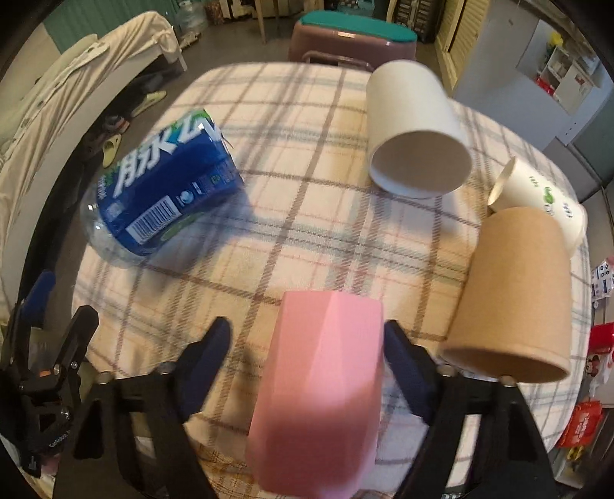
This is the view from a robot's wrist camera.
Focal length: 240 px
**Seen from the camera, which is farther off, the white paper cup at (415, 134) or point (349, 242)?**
point (349, 242)

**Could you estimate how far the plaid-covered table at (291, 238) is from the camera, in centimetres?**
15.8 centimetres

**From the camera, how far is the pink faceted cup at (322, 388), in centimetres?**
7.9 centimetres

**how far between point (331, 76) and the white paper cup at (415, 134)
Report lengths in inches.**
6.8 inches

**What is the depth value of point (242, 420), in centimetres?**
12.4 centimetres

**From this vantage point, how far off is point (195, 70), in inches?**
41.9 inches

